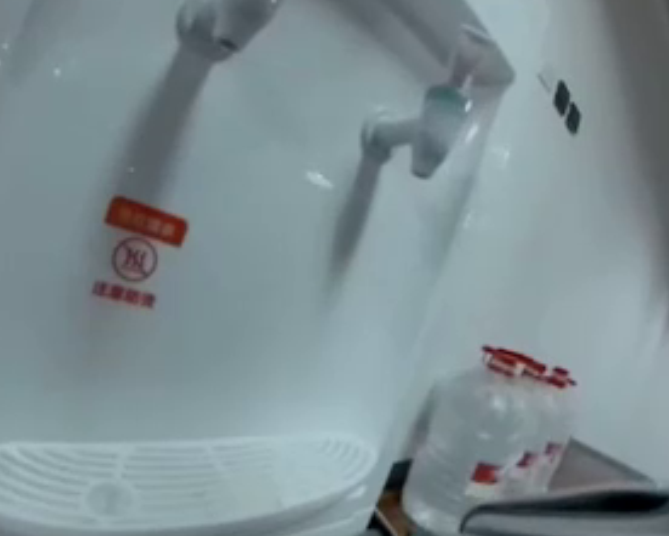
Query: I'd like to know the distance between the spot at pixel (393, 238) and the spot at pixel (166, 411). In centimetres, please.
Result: 16.6 cm
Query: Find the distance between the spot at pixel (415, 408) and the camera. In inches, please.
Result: 35.8 in
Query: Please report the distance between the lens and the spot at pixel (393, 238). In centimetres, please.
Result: 23.5 cm
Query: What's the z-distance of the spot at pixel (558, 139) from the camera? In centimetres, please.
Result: 108.4 cm
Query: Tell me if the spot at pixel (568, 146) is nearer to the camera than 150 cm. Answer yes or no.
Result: Yes
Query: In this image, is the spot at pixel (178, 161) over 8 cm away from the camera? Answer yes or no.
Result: Yes
